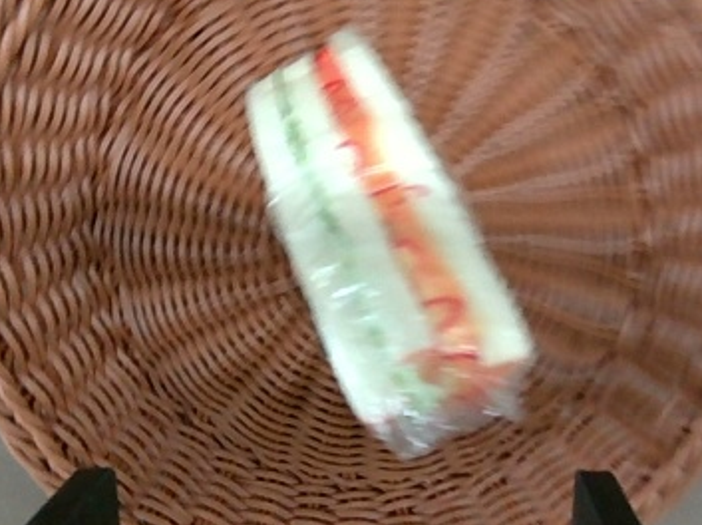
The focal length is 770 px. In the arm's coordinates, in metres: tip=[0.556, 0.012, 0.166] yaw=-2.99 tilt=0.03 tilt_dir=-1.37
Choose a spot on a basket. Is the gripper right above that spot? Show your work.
Basket: at (573, 54)
Going straight down, the gripper lands at: (361, 416)
Gap right in the picture ≈ 0.077 m
Gap up in the picture ≈ 0.102 m
Picture right, in the arm's axes = (cos(yaw), sin(yaw)) = (cos(-2.99), sin(-2.99)) = (-0.989, -0.151)
Picture up, in the arm's axes = (-sin(yaw), cos(yaw)) = (0.151, -0.989)
Move = gap right × picture right + gap up × picture up = 0.077 × (-0.989, -0.151) + 0.102 × (0.151, -0.989) = (-0.061, -0.113) m
New position = tip + move = (0.556, 0.012) + (-0.061, -0.113) = (0.495, -0.101) m
Length of the move = √((-0.061)² + (-0.113)²) = 0.128 m
Lined up (within 0.02 m)? 0.128 ≥ 0.02, so no
